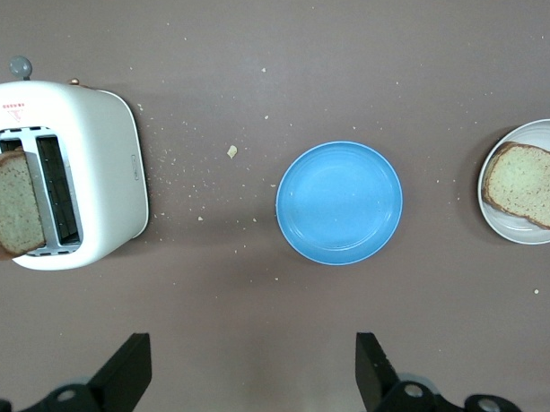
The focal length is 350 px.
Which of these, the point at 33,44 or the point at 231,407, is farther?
the point at 231,407

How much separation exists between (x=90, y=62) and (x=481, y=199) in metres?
0.640

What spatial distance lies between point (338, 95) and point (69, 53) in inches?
16.17

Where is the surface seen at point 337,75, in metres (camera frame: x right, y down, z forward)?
(0.095, -0.198, 0.528)

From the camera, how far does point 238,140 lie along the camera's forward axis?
1.795 ft

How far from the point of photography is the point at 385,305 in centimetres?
60.4

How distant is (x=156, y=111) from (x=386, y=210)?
394mm

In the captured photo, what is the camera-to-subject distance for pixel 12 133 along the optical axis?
0.389m

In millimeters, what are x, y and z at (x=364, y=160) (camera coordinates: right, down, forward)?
(140, -71, 543)

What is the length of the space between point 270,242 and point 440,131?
0.325 meters

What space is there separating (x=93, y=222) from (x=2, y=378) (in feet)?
1.528

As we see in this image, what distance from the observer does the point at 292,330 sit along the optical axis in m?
0.613

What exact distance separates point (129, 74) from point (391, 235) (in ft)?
1.566

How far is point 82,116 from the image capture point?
0.396 m

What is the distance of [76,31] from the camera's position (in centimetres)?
51.5

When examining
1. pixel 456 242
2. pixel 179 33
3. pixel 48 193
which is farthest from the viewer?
pixel 456 242

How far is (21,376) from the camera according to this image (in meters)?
0.630

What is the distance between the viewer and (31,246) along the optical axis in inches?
15.36

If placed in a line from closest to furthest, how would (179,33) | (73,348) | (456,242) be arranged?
(179,33) < (456,242) < (73,348)

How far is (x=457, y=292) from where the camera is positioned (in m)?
0.599

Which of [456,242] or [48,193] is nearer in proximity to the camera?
[48,193]

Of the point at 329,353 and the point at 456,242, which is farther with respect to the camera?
the point at 329,353

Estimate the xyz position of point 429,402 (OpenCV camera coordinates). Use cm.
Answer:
(4.4, 5.6, 9.8)
